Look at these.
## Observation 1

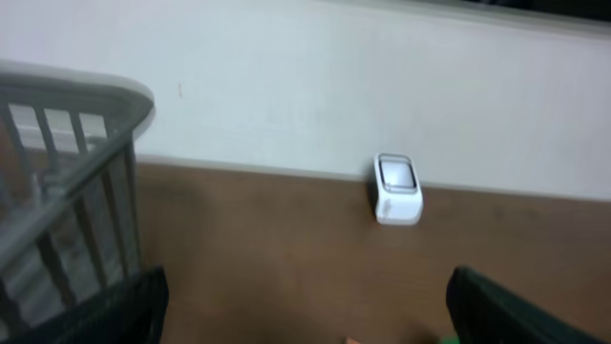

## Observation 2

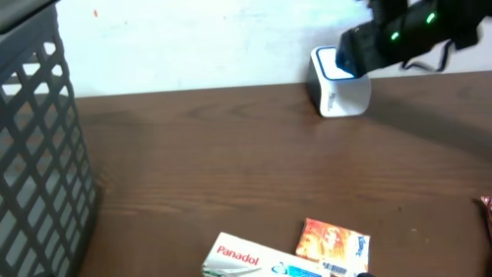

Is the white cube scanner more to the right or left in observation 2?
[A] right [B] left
[A]
